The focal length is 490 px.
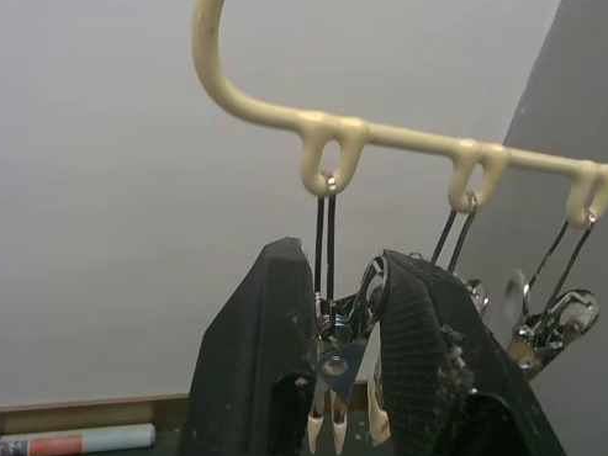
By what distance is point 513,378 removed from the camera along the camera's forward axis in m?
0.066

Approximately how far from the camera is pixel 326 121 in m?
0.118

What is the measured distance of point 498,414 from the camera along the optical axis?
63 millimetres

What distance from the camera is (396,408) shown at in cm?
8.1

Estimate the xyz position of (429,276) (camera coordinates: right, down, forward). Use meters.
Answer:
(0.022, 0.008, 0.083)

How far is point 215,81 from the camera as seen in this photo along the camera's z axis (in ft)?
0.495

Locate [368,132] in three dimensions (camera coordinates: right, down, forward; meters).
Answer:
(0.018, -0.026, 0.134)

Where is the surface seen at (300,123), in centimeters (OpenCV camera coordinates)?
(-0.1, -2.5, 11.6)

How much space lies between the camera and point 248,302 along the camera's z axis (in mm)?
76

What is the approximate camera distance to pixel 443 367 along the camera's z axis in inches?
2.66

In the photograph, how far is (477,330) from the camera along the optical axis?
0.072m

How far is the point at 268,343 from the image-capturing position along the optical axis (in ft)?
0.220
